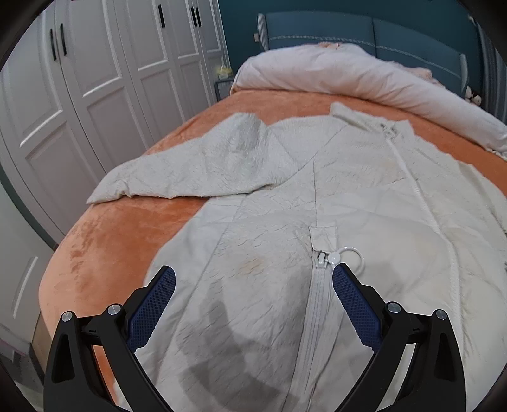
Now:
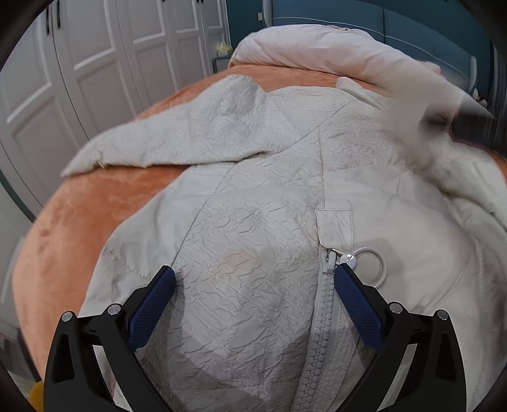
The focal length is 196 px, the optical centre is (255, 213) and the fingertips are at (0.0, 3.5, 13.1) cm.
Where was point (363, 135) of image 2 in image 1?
[351, 161]
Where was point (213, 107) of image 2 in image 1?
[224, 145]
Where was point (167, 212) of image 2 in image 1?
[197, 235]
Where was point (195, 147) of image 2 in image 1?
[213, 182]
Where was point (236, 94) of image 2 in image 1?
[242, 132]
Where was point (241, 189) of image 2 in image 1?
[253, 216]
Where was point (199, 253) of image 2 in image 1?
[225, 262]
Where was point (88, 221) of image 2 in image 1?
[123, 243]
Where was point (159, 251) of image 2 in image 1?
[193, 263]
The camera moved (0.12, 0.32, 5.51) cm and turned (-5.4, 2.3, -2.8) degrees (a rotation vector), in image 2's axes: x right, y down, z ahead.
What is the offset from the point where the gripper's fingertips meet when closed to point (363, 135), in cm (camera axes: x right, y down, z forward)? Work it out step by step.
In image 1: (351, 161)
Lens distortion: too large to triangulate
Estimated depth ≈ 21.1 cm
Right of the camera ≈ 13.9 cm
Down from the camera ≈ -10.1 cm
Offset = (right, down, depth) - fingertips = (13.9, -10.1, 21.1) - (0.0, 3.5, 13.1) = (13.9, -13.6, 8.0) cm
Would the fingertips close on that exact spot? no
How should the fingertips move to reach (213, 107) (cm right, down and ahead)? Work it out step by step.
In image 1: (224, 145)
Lens distortion: too large to triangulate
Estimated depth ≈ 24.9 cm
Right of the camera ≈ -6.1 cm
Down from the camera ≈ -15.2 cm
Offset = (right, down, depth) - fingertips = (-6.1, -15.2, 24.9) - (0.0, 3.5, 13.1) = (-6.1, -18.7, 11.8) cm
Would the fingertips close on that exact spot? no
